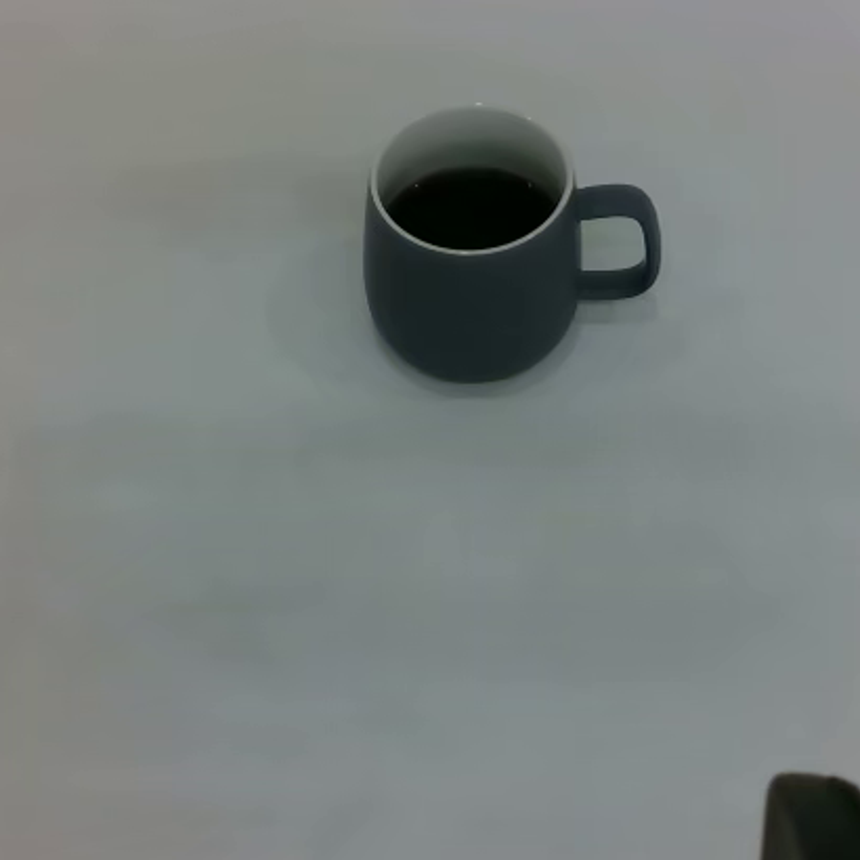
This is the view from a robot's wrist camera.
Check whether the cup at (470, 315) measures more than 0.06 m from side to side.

Yes

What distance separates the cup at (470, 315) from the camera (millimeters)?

519 mm

